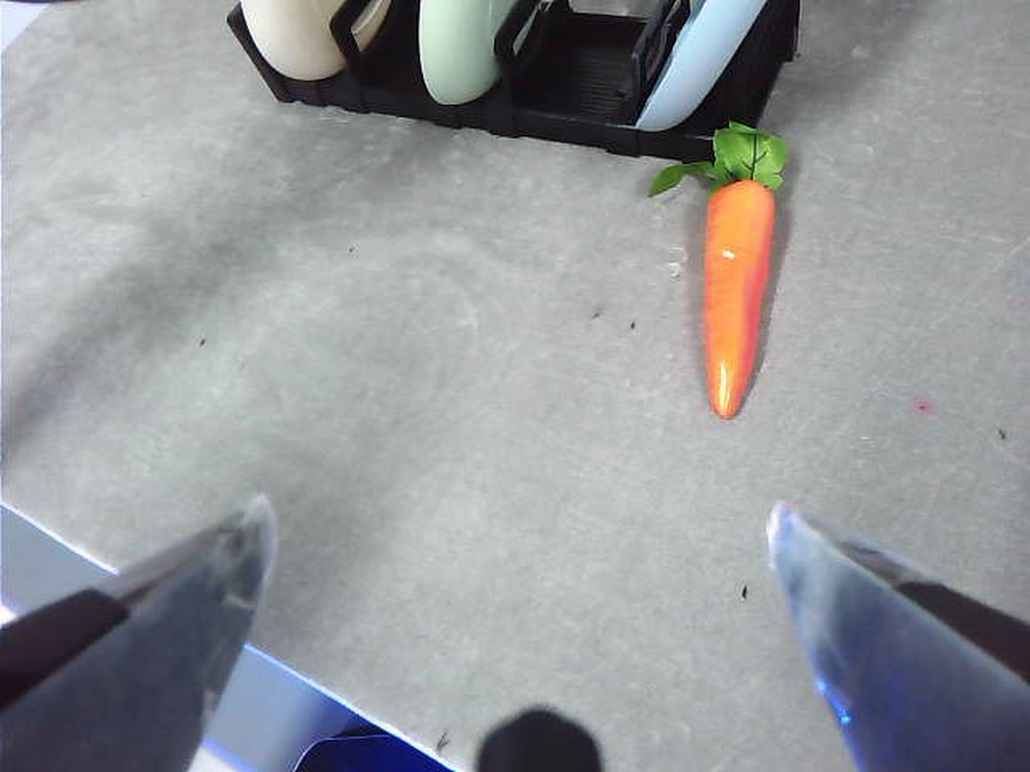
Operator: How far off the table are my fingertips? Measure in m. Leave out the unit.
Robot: 0.243
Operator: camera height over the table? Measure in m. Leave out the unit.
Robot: 0.370
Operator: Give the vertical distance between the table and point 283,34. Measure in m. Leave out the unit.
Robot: 0.084
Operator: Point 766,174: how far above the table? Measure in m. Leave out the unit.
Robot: 0.024
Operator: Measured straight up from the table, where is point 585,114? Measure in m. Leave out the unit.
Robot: 0.016
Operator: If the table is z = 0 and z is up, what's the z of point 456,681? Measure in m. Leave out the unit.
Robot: 0.000
